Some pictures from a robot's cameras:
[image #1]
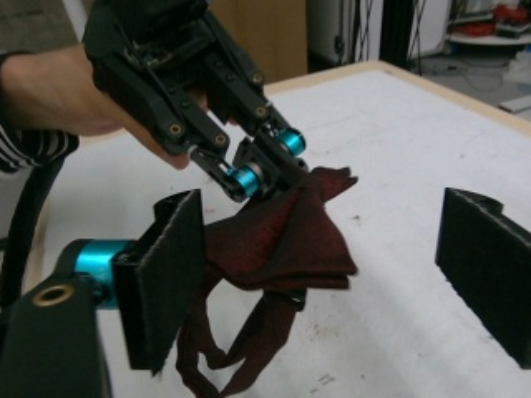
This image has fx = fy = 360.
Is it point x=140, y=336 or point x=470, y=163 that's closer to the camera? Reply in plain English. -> Between point x=140, y=336 and point x=470, y=163, the one more in the foreground is point x=140, y=336.
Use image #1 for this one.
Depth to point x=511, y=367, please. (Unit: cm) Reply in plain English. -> The depth of point x=511, y=367 is 20.0 cm.
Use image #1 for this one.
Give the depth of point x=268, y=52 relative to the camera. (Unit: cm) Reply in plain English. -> Point x=268, y=52 is at a depth of 182.4 cm.
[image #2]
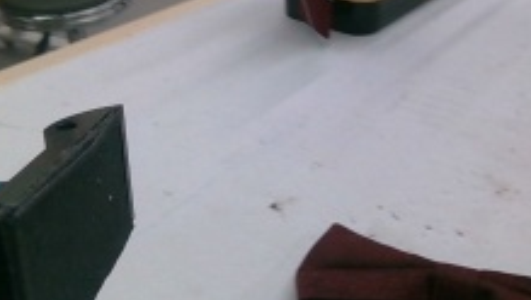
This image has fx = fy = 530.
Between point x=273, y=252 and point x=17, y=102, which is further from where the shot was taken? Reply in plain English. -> Checking point x=17, y=102 against point x=273, y=252, the farther from the camera turns out to be point x=17, y=102.
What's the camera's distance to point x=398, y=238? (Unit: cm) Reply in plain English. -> The depth of point x=398, y=238 is 24.5 cm.
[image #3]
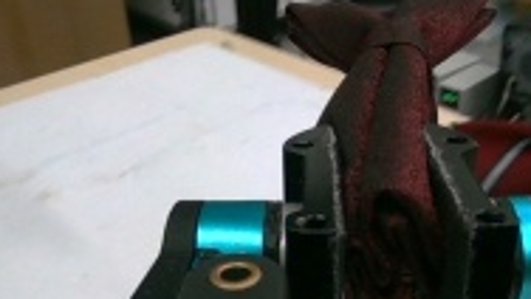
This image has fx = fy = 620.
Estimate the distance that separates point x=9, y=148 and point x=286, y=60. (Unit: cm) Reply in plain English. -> Going straight from point x=9, y=148 to point x=286, y=60 covers 30.7 cm.
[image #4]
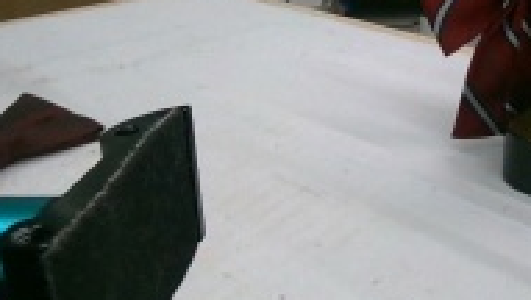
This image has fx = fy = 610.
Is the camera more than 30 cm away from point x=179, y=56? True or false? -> true
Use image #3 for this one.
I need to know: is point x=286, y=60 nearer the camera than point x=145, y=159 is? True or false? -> false
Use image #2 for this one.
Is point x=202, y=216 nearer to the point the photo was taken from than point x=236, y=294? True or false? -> false
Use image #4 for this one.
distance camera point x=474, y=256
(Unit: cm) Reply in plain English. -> Point x=474, y=256 is at a depth of 25.2 cm.
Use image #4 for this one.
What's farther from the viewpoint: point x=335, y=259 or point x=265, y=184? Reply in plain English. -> Of point x=335, y=259 and point x=265, y=184, the camera is farther from point x=265, y=184.
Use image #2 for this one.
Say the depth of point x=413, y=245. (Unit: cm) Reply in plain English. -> Judging by eye, point x=413, y=245 is 24.1 cm from the camera.
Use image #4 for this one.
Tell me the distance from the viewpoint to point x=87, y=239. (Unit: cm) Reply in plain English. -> Judging by eye, point x=87, y=239 is 7.0 cm from the camera.
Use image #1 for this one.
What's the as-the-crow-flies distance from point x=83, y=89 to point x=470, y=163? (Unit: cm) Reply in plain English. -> The vector from point x=83, y=89 to point x=470, y=163 has a length of 35.1 cm.
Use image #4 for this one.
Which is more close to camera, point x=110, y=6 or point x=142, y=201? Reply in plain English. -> Of point x=110, y=6 and point x=142, y=201, the one in front from the camera's view is point x=142, y=201.
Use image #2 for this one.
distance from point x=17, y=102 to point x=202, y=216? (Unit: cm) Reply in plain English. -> Measured in 3D, the distance from point x=17, y=102 to point x=202, y=216 is 18.7 cm.
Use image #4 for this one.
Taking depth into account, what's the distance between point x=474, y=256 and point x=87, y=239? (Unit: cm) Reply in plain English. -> Point x=87, y=239 lies at a distance from point x=474, y=256 of about 21.5 cm.
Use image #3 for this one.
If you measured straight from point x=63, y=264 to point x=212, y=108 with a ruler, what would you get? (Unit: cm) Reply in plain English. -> A string stretched from point x=63, y=264 to point x=212, y=108 would measure 21.7 cm.
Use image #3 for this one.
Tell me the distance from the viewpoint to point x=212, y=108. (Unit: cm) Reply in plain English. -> Looking through the camera, point x=212, y=108 is about 55.7 cm away.
